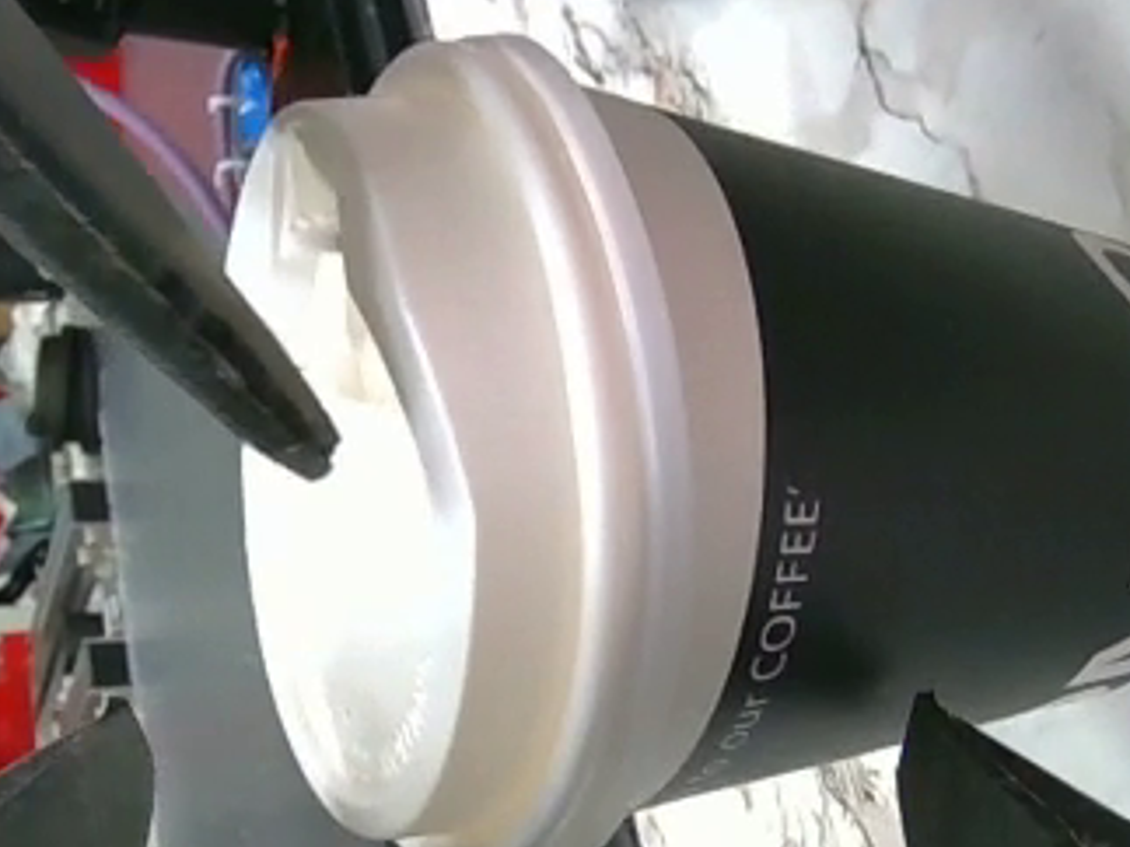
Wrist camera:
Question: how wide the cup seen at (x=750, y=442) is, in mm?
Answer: 73 mm

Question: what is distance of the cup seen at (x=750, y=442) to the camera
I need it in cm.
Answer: 12.6 cm

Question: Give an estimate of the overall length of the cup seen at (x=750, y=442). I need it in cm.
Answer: 11.7 cm

